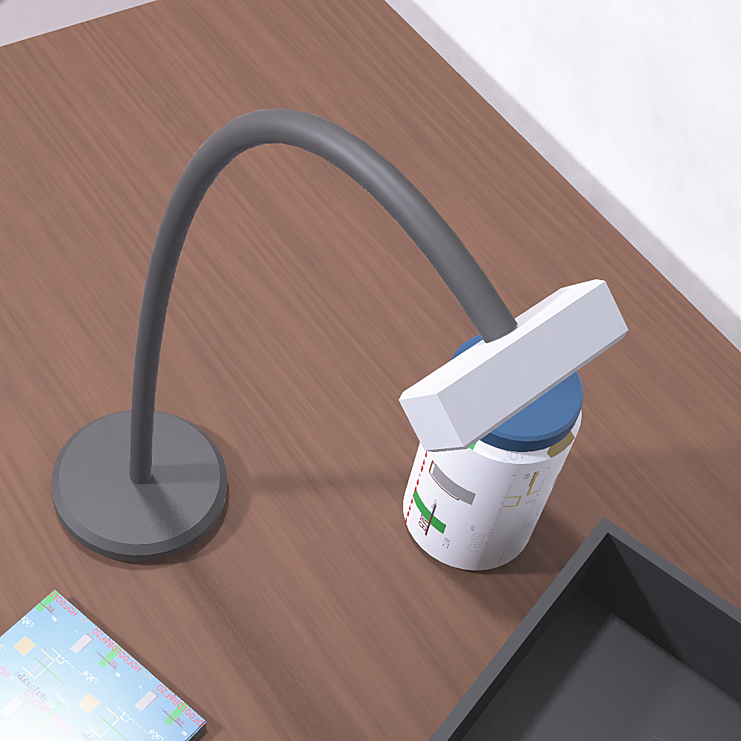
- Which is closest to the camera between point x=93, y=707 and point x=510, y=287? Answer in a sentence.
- I'd say point x=93, y=707.
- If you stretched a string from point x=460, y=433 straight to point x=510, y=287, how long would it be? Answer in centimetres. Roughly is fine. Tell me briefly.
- Approximately 59 cm.
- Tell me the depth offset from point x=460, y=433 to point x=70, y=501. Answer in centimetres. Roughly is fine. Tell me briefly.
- 38 cm, approximately.
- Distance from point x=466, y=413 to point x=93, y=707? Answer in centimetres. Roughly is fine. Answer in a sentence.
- That's roughly 41 cm.
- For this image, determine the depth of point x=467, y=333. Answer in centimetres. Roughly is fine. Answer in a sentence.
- Point x=467, y=333 sits about 100 cm away.
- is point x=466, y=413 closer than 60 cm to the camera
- Yes.
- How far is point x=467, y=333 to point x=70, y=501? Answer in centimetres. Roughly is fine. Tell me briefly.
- Straight line: 33 cm.
